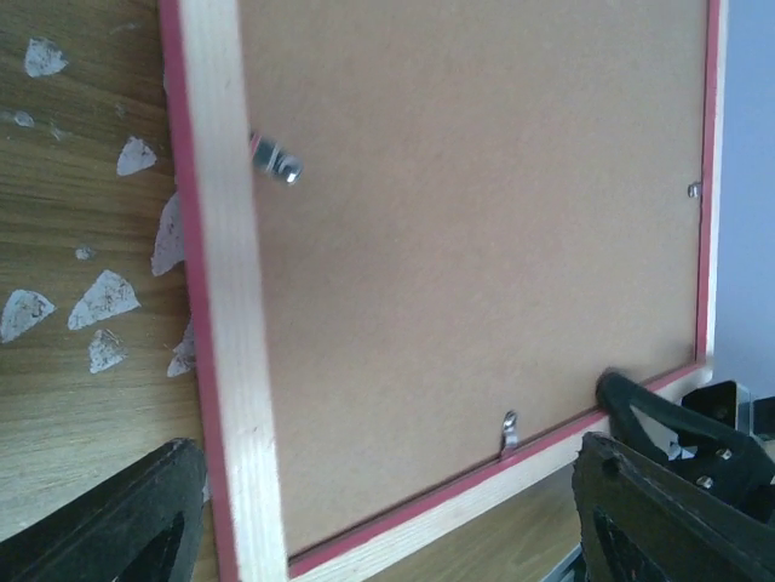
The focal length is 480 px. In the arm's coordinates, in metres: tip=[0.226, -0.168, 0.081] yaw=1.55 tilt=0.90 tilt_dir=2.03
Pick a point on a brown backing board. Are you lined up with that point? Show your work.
Brown backing board: pixel (480, 245)
Going straight down, the gripper lands at: (243, 412)
Error right in the image ≈ 0.107 m
Error up in the image ≈ 0.047 m
Image right, in the arm's axes = (cos(yaw), sin(yaw)) = (cos(1.55), sin(1.55)) = (0.021, 1.000)
Image up, in the arm's axes = (-sin(yaw), cos(yaw)) = (-1.000, 0.021)
Move = error right * image right + error up * image up = 0.107 * (0.021, 1.000) + 0.047 * (-1.000, 0.021) = (-0.045, 0.108) m
Goal = tip + move = (0.226, -0.168) + (-0.045, 0.108) = (0.181, -0.060) m
Length of the move = sqrt((-0.045)^2 + 0.108^2) = 0.117 m
Lined up (within 0.02 m)? 0.117 >= 0.02, so no
